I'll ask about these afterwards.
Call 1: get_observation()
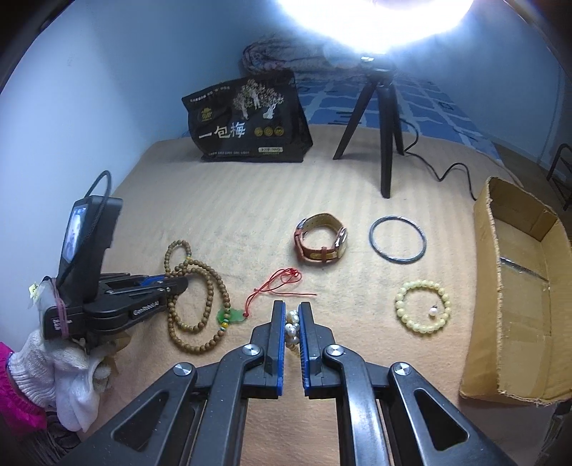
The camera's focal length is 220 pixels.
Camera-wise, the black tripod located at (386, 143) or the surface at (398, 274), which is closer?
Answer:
the surface at (398, 274)
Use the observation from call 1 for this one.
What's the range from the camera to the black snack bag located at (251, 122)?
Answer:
13 inches
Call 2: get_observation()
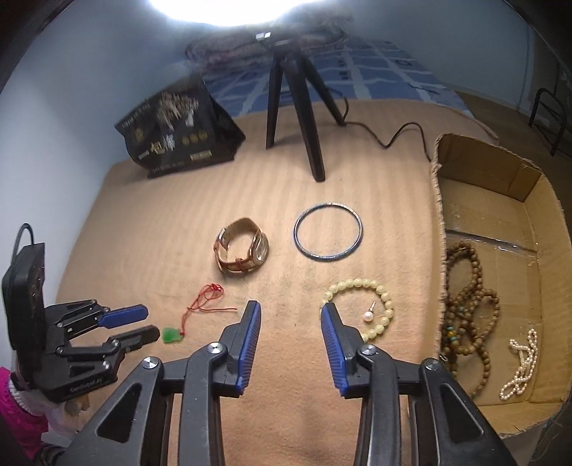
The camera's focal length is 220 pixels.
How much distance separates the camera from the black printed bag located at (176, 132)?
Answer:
12 inches
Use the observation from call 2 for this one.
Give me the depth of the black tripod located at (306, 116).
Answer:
9 inches
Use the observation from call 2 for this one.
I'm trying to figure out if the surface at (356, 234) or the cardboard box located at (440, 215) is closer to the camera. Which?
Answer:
the cardboard box located at (440, 215)
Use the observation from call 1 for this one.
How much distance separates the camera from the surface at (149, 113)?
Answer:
20 inches
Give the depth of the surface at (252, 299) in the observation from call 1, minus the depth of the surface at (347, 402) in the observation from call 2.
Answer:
3 inches
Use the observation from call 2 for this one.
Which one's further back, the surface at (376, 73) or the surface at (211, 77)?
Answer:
the surface at (211, 77)
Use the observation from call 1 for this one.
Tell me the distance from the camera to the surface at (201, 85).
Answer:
26 inches
